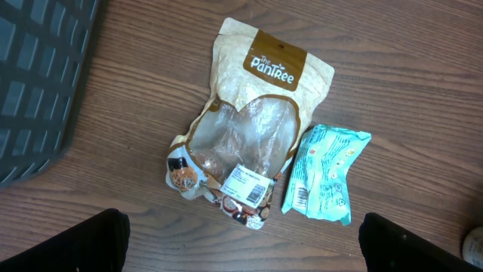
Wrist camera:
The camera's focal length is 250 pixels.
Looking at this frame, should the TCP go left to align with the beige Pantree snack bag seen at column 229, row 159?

yep

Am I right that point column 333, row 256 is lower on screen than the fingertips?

yep

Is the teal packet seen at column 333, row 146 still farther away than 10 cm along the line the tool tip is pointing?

yep

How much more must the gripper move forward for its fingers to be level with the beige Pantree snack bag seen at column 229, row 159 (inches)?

approximately 6.5 in

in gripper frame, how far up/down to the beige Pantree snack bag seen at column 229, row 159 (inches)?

down by 2.8 in

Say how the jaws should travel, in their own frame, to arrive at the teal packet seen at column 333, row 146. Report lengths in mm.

right by 106 mm, down by 63 mm, forward by 181 mm

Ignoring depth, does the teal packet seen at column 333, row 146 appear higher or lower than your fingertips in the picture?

higher

